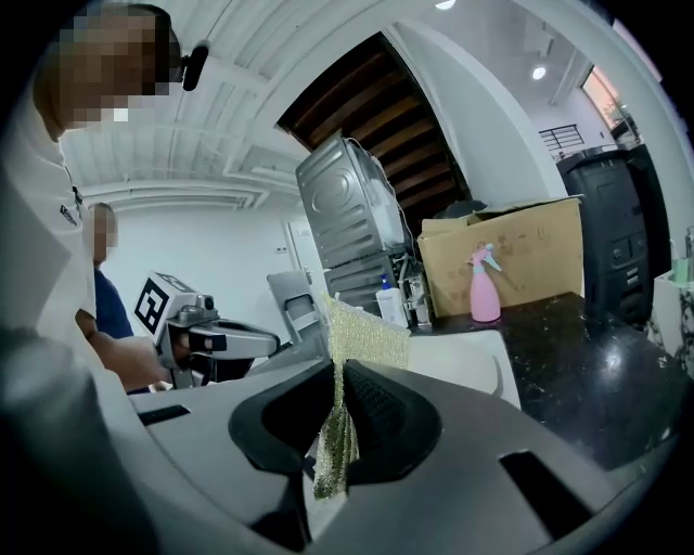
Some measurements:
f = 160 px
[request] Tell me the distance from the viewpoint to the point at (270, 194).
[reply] 8.0 feet
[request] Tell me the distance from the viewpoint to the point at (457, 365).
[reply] 1.0 feet
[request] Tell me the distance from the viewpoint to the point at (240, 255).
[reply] 6.8 feet
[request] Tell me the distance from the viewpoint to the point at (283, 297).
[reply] 7.2 feet
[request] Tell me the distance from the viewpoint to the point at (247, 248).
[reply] 7.1 feet
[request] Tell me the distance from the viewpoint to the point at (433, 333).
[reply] 1.5 feet
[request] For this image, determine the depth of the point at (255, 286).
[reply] 7.0 feet
